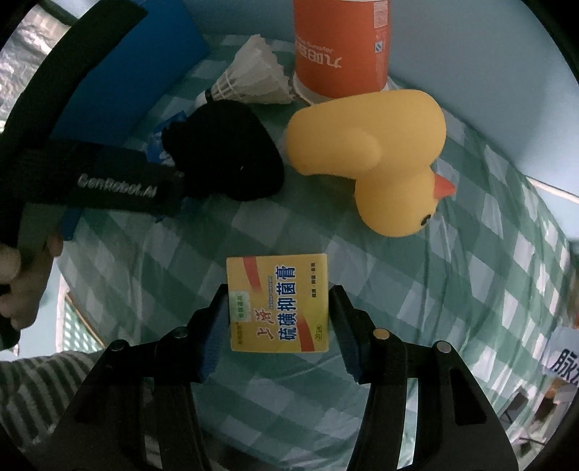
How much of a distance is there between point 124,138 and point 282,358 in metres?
0.311

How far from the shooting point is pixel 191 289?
17.7 centimetres

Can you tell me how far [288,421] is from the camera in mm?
158

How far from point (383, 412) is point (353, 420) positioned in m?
0.171

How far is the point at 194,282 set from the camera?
178mm

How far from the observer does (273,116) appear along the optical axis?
18.5cm

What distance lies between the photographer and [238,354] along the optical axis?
0.170 meters

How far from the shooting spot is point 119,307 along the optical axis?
182 mm

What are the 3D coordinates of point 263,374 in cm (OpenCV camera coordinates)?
(-2.0, 11.9, 16.7)

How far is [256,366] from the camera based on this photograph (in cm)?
16.8

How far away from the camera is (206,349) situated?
0.259 ft

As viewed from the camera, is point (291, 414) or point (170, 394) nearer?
point (170, 394)

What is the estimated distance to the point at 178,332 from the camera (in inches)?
3.25

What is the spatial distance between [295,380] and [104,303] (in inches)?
8.87

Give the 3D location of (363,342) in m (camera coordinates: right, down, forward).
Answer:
(0.031, 0.042, 0.078)

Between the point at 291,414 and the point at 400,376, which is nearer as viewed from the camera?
the point at 400,376

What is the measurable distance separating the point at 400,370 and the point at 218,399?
0.183 metres

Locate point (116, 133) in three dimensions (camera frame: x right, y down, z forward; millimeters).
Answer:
(-213, -130, 193)

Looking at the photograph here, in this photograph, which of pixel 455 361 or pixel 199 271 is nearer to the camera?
pixel 455 361

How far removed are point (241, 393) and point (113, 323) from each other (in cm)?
16.3

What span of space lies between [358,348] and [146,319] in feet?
0.650
